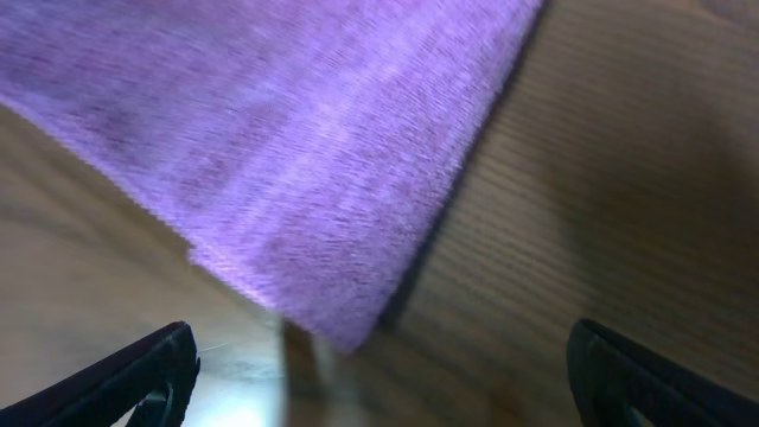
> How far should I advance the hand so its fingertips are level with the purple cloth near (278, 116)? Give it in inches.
2.9
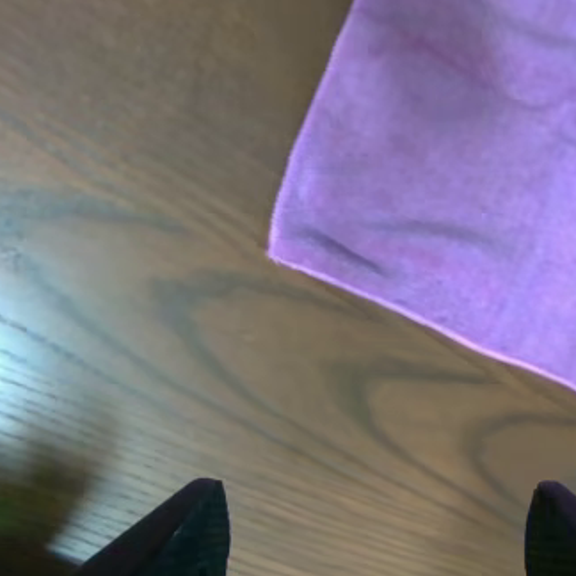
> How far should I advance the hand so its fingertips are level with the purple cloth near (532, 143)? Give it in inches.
12.0
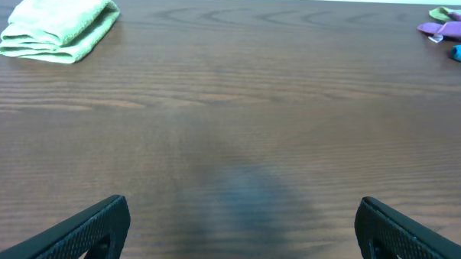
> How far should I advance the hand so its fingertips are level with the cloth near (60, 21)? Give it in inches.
12.3
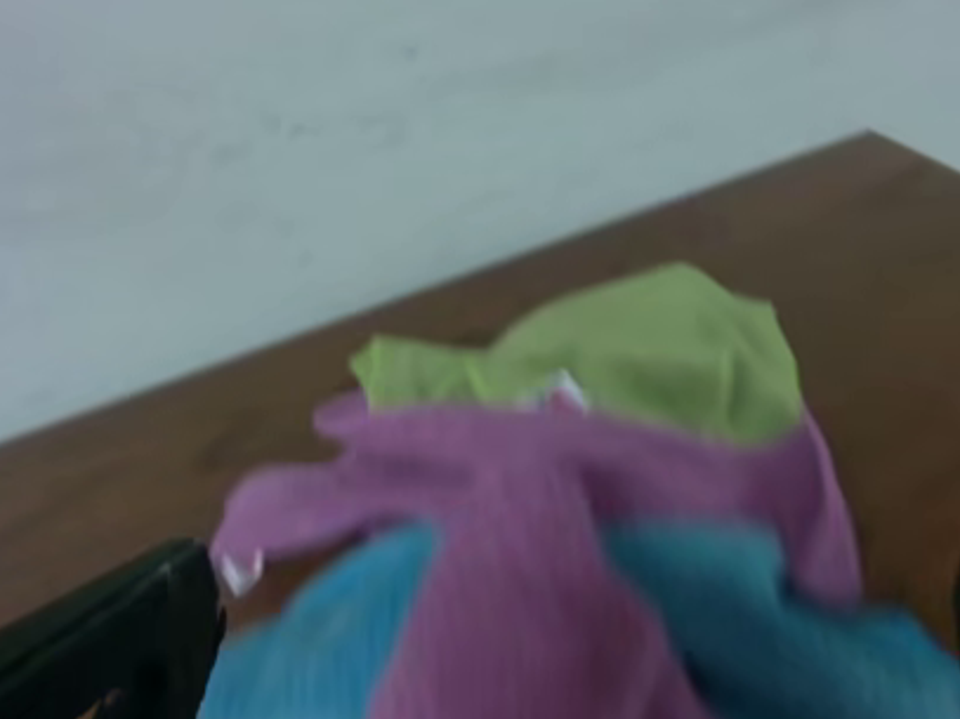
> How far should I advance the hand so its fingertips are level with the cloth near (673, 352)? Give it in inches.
10.4
